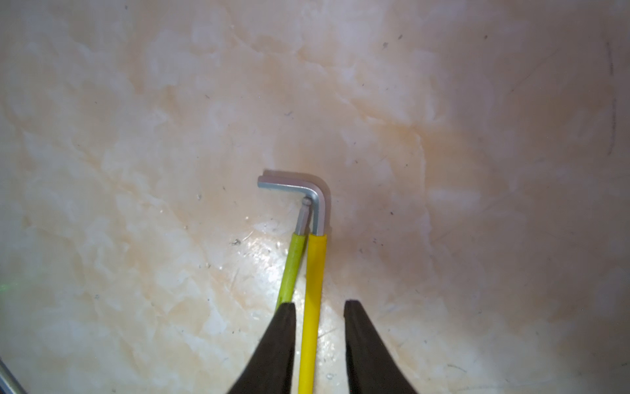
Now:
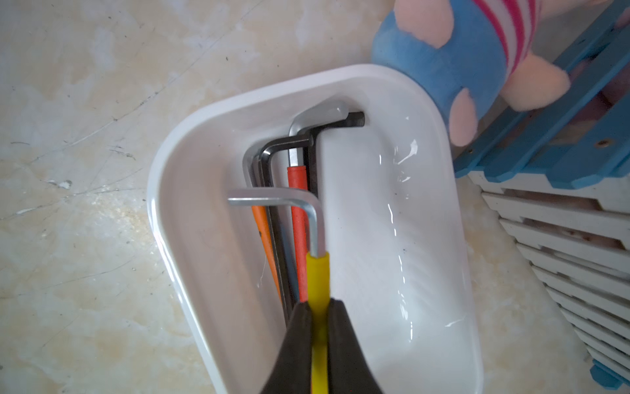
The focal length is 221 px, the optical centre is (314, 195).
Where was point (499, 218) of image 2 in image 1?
out of view
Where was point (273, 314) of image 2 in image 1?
out of view
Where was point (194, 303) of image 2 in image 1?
out of view
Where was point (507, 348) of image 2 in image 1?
out of view
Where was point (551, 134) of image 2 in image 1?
out of view
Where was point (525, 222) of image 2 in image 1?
out of view
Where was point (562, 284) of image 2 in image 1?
out of view
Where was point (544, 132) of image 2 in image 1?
out of view
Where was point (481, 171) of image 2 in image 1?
out of view
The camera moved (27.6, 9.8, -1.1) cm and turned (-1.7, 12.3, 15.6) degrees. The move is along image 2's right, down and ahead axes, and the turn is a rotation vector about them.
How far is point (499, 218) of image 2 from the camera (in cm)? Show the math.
In image 1: out of view, so can't triangulate
Depth by eye ≈ 21.7 cm
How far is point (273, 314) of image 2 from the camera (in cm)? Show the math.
In image 1: out of view, so can't triangulate
Depth by eye ≈ 19.0 cm
